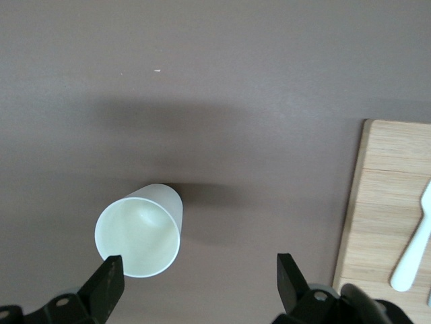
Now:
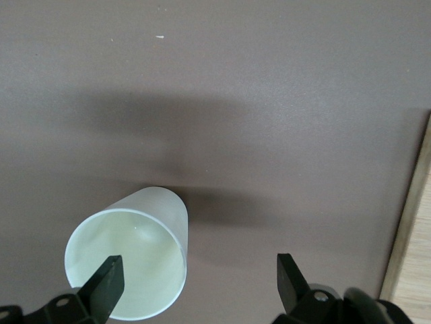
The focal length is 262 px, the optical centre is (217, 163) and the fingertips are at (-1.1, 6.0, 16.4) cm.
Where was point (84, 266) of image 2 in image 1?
[107, 241]
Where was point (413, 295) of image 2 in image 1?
[359, 262]
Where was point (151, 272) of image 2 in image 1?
[153, 247]
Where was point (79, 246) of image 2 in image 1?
[104, 227]
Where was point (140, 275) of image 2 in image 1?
[145, 249]
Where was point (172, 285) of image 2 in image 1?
[168, 255]
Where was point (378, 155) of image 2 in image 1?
[329, 154]
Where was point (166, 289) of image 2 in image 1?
[163, 259]
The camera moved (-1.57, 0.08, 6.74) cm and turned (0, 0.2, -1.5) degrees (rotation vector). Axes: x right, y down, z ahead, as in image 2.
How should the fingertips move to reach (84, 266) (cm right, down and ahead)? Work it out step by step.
In image 1: (107, 241)
Lens distortion: small
With the camera's turn undone = (107, 241) rotated by (0, -0.2, 1.5) degrees = (104, 238)
Shift in y = 238 - 266 = -28 px
Pixels from centre = 238 - 163 = 75 px
Depth = (focal length × move down - pixels from centre × move ahead) / shift = (262 × 0.08 - 75 × 6.74) / (-28) = (20.96 - 505.5) / (-28) = -484.54 / (-28) = 17.3 cm
Right of the camera ≈ -8.9 cm
Down from the camera ≈ 6.9 cm
From the fingertips = (right, down, depth) - fingertips = (-8.9, 6.9, 17.3) - (-1.1, 6.0, 16.4) = (-7.8, 0.9, 0.9) cm
Would closing now pinch that exact spot? no
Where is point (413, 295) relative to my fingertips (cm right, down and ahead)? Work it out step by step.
In image 1: (359, 262)
Lens distortion: small
With the camera's turn undone = (359, 262) rotated by (0, -0.2, 1.5) degrees = (355, 265)
Shift in x = 355 - 413 = -58 px
Pixels from centre = 355 - 217 = 138 px
Depth = (focal length × move right - pixels from centre × move ahead) / shift = (262 × (-1.57) - 138 × 6.74) / (-58) = (-411.34 - 930.12) / (-58) = -1341.46 / (-58) = 23.1 cm
Right of the camera ≈ 17.6 cm
Down from the camera ≈ 11.8 cm
From the fingertips = (right, down, depth) - fingertips = (17.6, 11.8, 23.1) - (-1.1, 6.0, 16.4) = (18.7, 5.8, 6.7) cm
Would closing now pinch that exact spot? no
